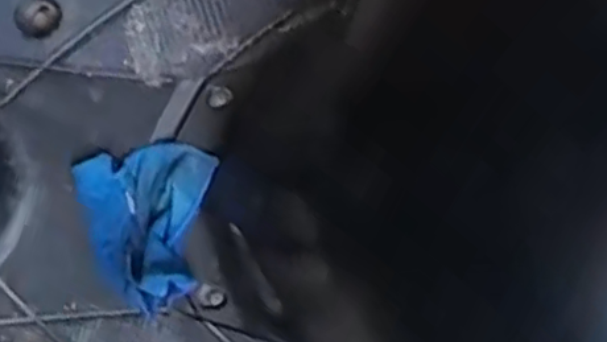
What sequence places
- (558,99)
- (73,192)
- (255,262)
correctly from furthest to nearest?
(73,192) > (255,262) > (558,99)

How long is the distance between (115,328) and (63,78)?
186mm

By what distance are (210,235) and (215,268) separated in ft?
0.078

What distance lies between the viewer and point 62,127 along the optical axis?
0.572m

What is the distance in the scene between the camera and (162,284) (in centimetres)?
54.6

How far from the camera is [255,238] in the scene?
50.1cm

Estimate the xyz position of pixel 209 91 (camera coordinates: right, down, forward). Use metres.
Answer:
(-0.069, -0.058, 0.571)

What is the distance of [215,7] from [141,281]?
20.4 centimetres

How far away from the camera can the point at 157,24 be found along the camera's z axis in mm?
574

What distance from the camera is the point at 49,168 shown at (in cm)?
56.8

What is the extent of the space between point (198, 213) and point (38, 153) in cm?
12.5

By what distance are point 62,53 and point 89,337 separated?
8.18 inches

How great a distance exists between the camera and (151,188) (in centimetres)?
56.3

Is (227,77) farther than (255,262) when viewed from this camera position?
Yes

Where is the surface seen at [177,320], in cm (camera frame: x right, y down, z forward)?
(-9.0, 10.7, 56.0)

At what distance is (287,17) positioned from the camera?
21.99 inches

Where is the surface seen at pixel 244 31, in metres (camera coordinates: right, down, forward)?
(-0.042, -0.101, 0.566)

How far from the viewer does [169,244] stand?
556 mm

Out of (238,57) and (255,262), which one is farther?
(238,57)

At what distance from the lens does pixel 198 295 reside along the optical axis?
1.834 feet

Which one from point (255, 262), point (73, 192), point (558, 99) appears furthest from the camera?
point (73, 192)

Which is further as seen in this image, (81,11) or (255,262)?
(81,11)

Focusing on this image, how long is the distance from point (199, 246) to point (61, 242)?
0.324ft
